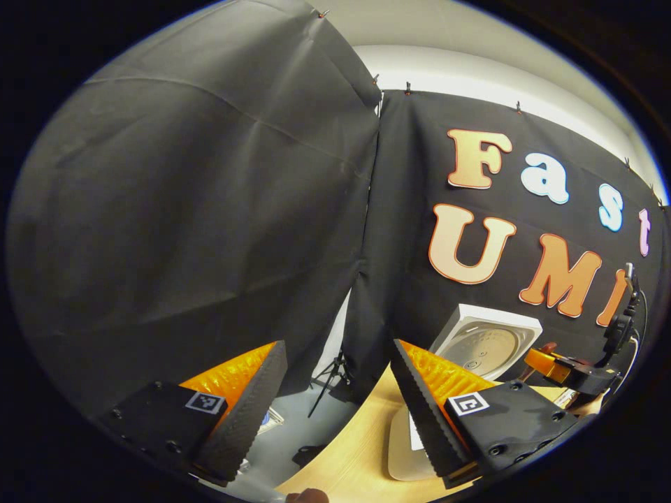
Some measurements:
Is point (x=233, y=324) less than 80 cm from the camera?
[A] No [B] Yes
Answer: B
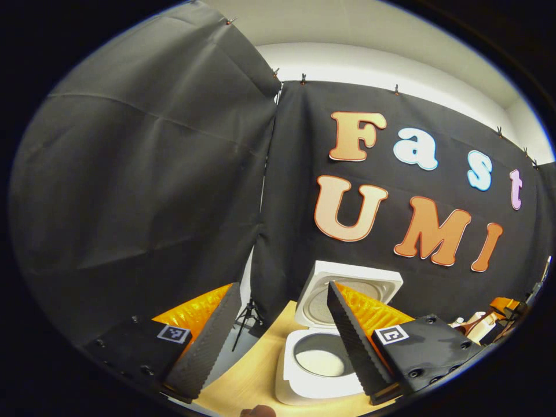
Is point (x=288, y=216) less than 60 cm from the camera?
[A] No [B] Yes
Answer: A
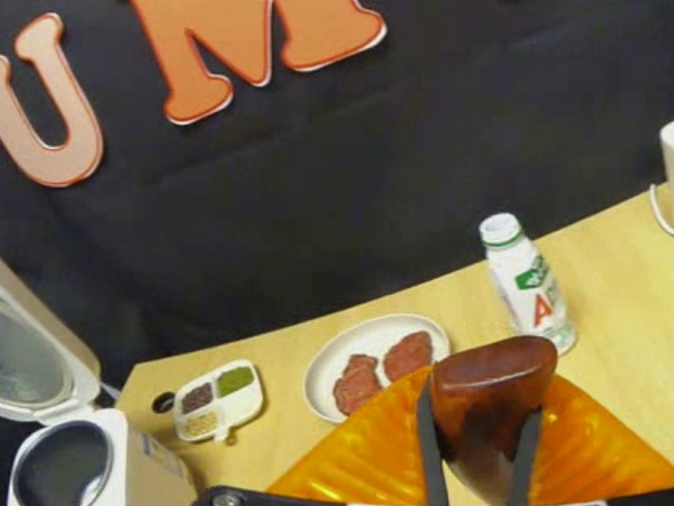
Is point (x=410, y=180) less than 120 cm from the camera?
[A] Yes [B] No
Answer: A
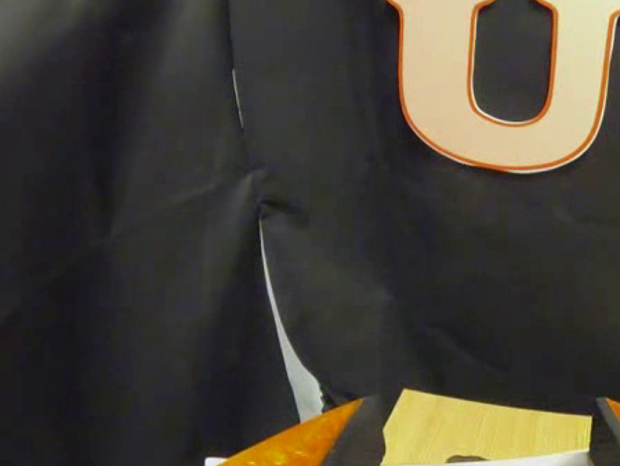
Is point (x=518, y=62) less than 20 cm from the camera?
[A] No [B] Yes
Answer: A
